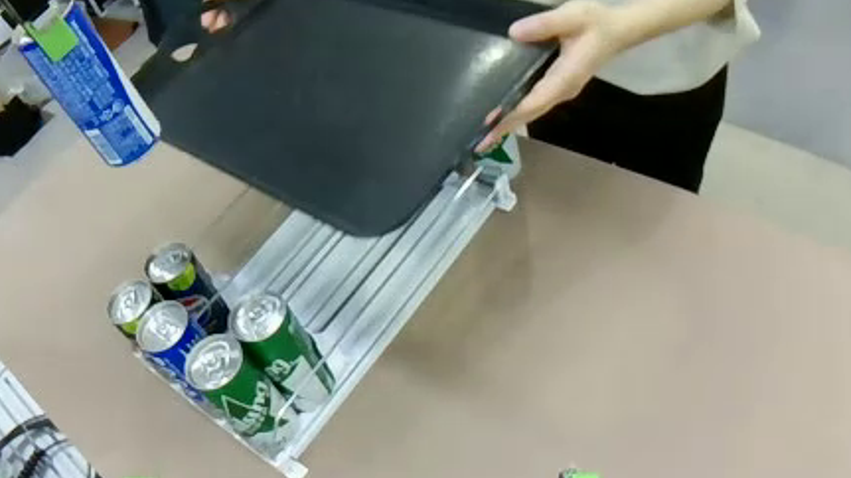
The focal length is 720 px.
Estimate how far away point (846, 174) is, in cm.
170.9
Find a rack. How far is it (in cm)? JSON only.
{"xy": [350, 287], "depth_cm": 75.3}
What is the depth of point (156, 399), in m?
0.738
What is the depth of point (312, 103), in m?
0.630
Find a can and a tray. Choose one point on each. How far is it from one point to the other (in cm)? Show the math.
Can: at (267, 326), depth ~ 57.4 cm
Tray: at (346, 89), depth ~ 62.7 cm
Gap in the image plane ~ 21.5 cm
Depth gap = 62.7 - 57.4 = 5.3 cm
Total distance = sqrt(gap in the image plane**2 + depth gap**2) = sqrt(21.5**2 + 5.3**2) = 22.1 cm
